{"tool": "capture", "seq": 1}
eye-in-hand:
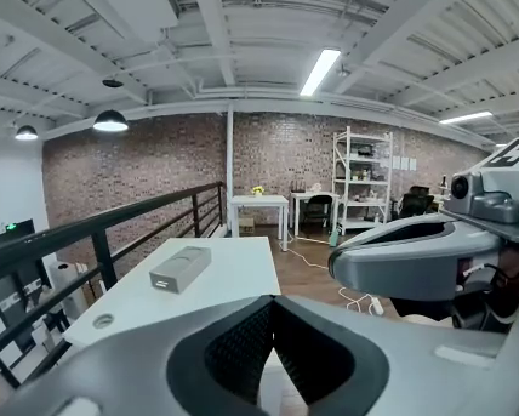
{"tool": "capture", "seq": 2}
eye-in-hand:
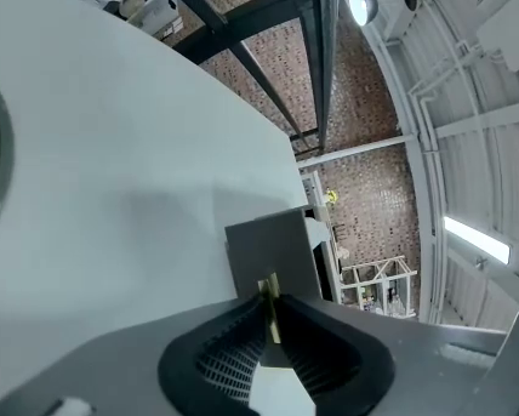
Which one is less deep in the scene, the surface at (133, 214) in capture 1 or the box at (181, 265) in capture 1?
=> the box at (181, 265) in capture 1
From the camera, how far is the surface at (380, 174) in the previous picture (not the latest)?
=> 3.58 meters
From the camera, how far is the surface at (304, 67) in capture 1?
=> 2.62 meters
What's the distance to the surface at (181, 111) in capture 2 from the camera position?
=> 0.13 meters
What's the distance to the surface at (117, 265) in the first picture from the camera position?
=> 3.89 meters
